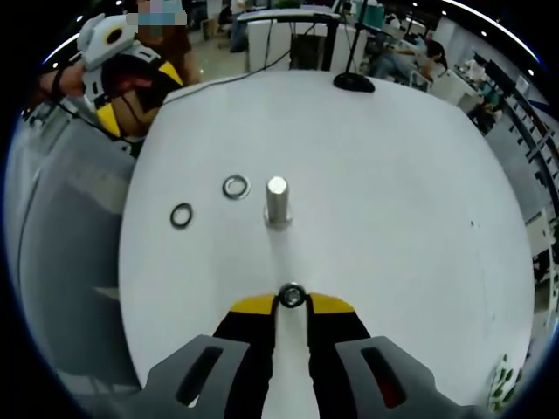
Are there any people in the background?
Yes, a few people
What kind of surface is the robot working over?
A white tabletop
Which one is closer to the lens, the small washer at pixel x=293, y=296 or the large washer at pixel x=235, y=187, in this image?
When the small washer at pixel x=293, y=296 and the large washer at pixel x=235, y=187 are compared by distance to the camera, the closer is the small washer.
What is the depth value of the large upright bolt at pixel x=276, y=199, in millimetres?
The distance between the camera and the large upright bolt at pixel x=276, y=199 comes out to 156 millimetres.
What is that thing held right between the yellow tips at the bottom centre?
It is a small, round metal ring that looks like a nut or washer.
